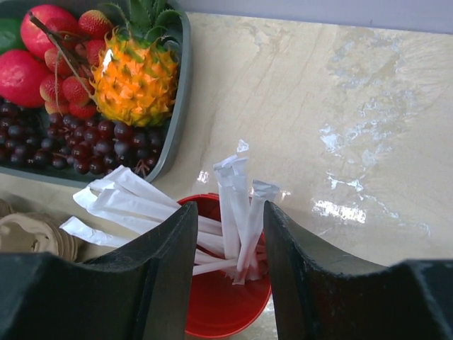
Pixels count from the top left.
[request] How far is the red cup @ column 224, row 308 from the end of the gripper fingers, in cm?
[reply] About 13.5cm.
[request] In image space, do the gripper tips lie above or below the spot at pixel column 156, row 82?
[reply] Below.
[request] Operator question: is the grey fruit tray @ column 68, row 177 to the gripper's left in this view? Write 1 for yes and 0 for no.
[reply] 1
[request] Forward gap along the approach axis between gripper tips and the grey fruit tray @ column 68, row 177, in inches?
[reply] About 5.9in.
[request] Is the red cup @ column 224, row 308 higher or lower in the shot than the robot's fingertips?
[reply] Lower.
